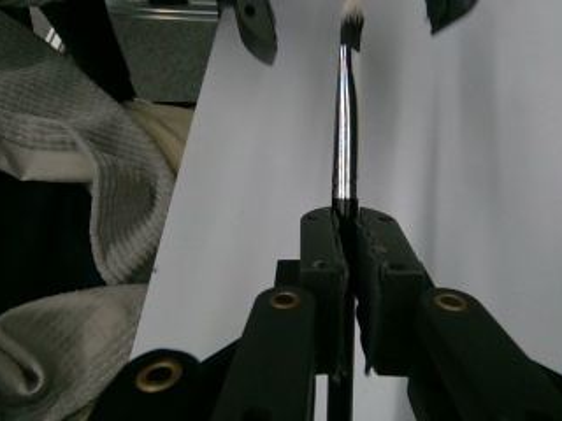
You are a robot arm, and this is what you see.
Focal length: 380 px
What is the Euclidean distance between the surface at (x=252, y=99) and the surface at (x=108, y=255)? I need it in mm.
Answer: Approx. 164 mm
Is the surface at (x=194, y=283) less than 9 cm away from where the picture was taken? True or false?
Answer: False
